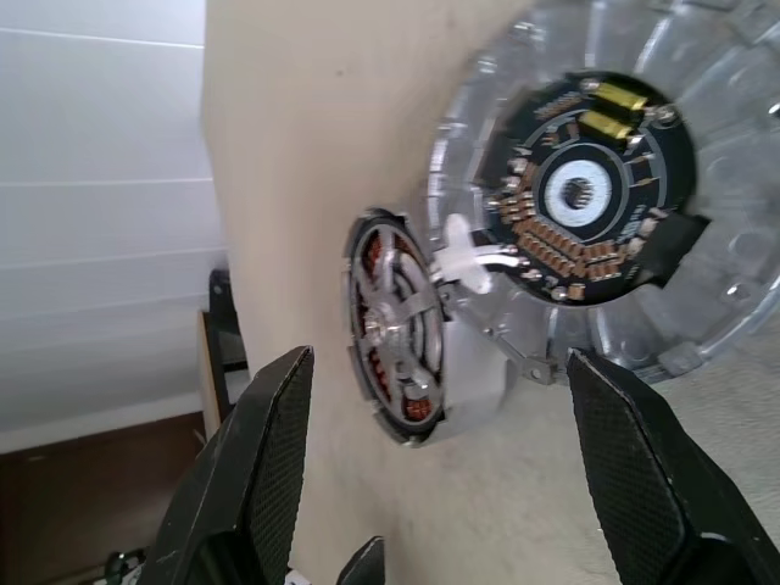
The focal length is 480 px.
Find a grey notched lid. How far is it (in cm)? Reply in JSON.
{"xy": [611, 183], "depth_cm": 10.8}
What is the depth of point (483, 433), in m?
0.172
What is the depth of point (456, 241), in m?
0.137
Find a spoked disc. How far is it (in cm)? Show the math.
Position in the image: (394, 327)
Edge pixels: (390, 214), (403, 443)
Size in pixels = √((403 - 390)² + (443 - 214)²) = 229 px
Actual size ≈ 9.4 cm
Distance from the camera = focal length · actual size / size in pixels = 480 · 9.4 / 229 = 19.7 cm
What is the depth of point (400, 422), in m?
0.196
